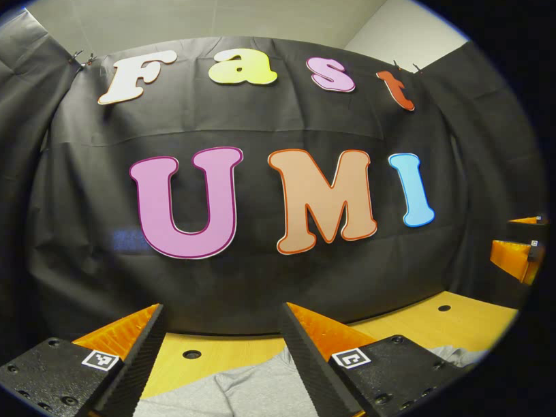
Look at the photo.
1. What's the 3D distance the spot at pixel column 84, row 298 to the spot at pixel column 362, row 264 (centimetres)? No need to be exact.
about 87 centimetres
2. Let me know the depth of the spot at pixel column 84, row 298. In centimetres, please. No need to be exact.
about 41 centimetres
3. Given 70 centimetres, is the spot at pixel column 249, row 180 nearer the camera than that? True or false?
true
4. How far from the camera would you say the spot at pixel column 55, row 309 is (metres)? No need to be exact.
about 0.34 metres
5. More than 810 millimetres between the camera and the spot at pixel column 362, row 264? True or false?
false
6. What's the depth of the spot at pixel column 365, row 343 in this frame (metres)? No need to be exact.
about 0.09 metres
